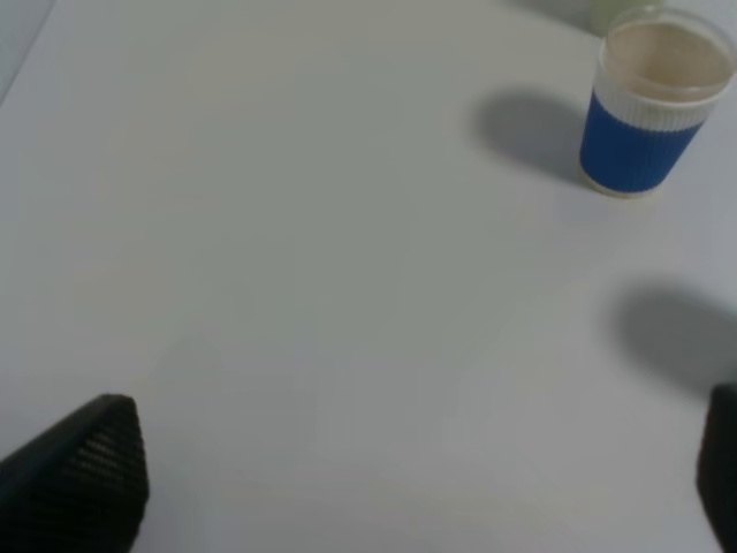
Work out how far the blue paper cup near (651,106) is from the camera's viewpoint.
43 cm
is the camera less than 20 cm away from pixel (670,50)
True or false?
false
From the camera, how far is pixel (532,495)?
36 cm
Does the camera see pixel (83,317) at a greater distance than pixel (460,489)? True or false?
true
Depth of pixel (422,204) from the viewer?
50 cm
How far into the scene is pixel (699,336), counting from the camera?
42 cm
